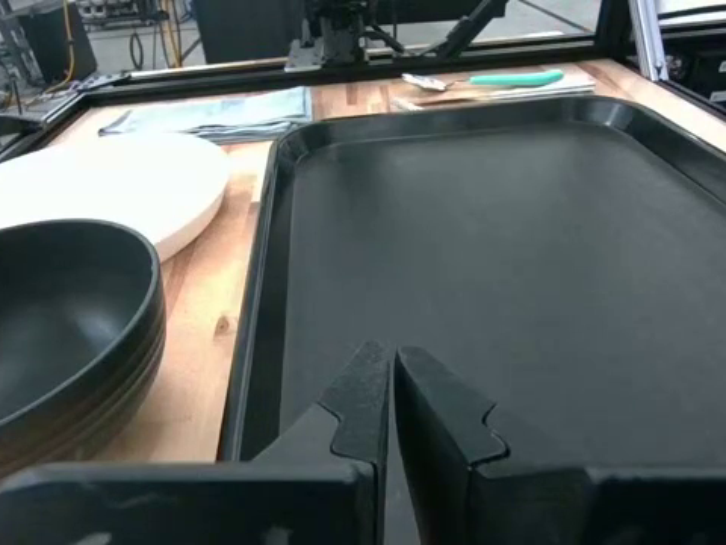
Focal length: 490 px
Of the spot at pixel column 504, row 259 and the spot at pixel column 220, row 229, which is a longer way from the camera?
spot at pixel column 220, row 229
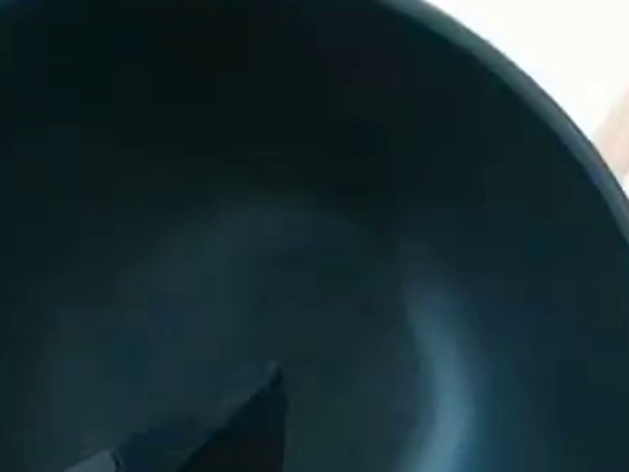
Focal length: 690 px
Of the spot at pixel column 104, row 350 and the spot at pixel column 221, row 47, which is a longer way from the camera?
spot at pixel column 104, row 350
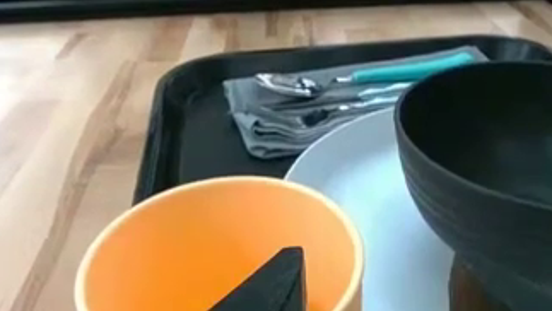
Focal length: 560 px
Of the spot at pixel column 535, row 31 and the spot at pixel column 436, row 207, which is a longer way from the camera?
spot at pixel column 535, row 31
